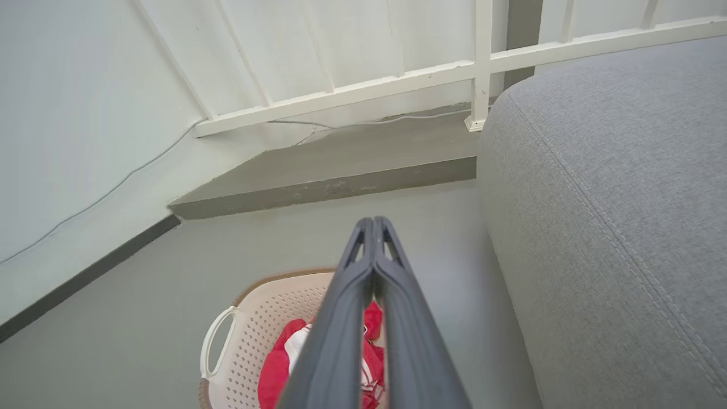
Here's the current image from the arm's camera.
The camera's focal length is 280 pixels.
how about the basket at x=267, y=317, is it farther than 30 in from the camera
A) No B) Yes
A
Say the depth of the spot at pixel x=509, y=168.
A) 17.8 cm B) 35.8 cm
B
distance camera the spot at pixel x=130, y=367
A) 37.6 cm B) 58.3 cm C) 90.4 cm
B
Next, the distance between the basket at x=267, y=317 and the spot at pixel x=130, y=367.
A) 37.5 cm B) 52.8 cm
A
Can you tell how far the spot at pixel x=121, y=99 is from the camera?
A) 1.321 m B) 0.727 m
B
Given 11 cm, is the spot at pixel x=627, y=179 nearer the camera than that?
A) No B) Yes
A
